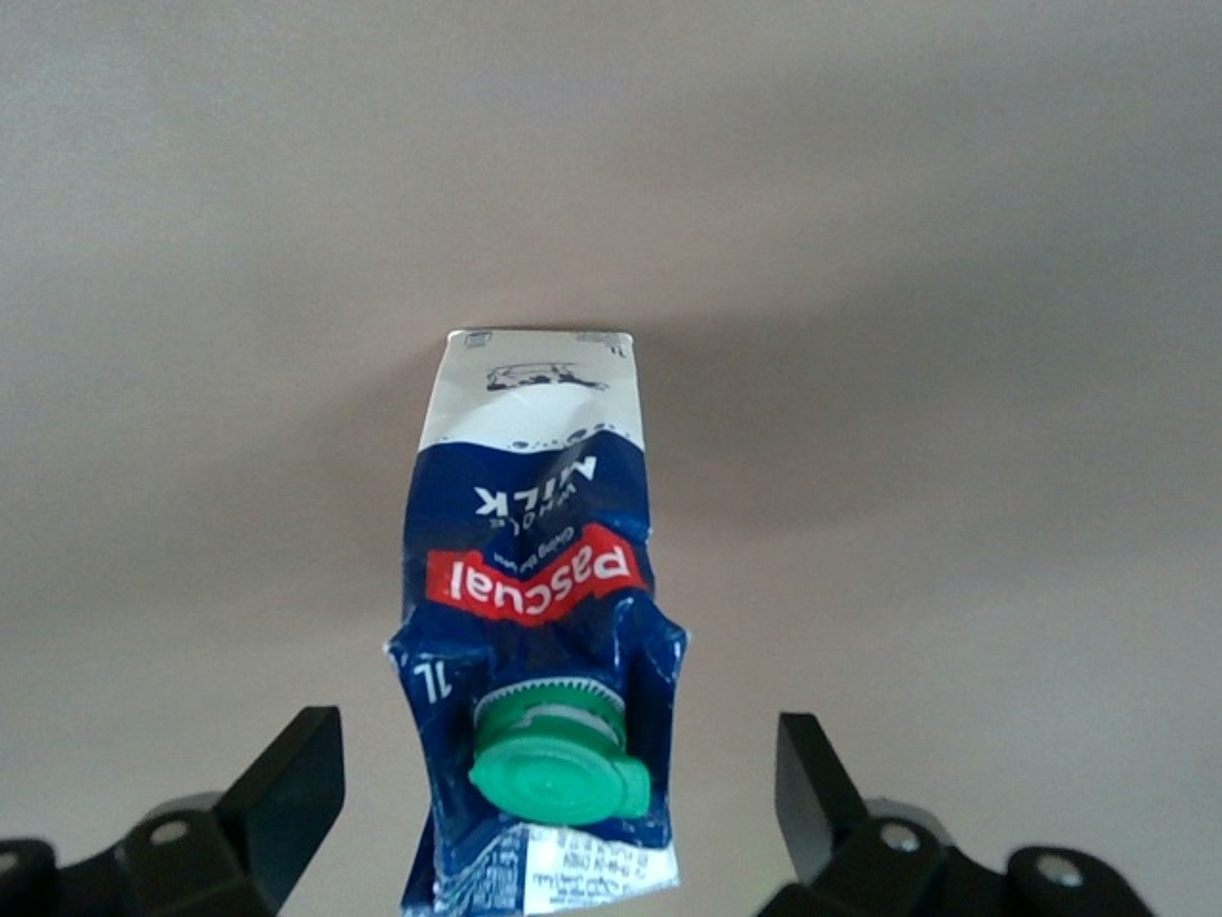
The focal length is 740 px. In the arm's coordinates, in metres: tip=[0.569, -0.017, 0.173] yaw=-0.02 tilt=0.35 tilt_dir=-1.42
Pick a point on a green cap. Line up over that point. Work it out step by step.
Green cap: at (556, 759)
Spot straight below the gripper: (566, 730)
Gap right in the image ~ -0.001 m
Gap up in the image ~ 0.015 m, after correcting for the viewing angle (in raw pixels, the point is below the landing spot)
Image right, in the arm's axes = (cos(yaw), sin(yaw)) = (cos(-0.02), sin(-0.02)) = (1.000, -0.020)
Image up, in the arm's axes = (-sin(yaw), cos(yaw)) = (0.020, 1.000)
Move = gap right * image right + gap up * image up = -0.001 * (1.000, -0.020) + 0.015 * (0.020, 1.000) = (-0.001, 0.015) m
Goal = tip + move = (0.569, -0.017) + (-0.001, 0.015) = (0.568, -0.002) m
Length of the move = sqrt((-0.001)**2 + 0.015**2) = 0.015 m
Lined up before moving (within 0.02 m)? 0.015 < 0.02, so yes
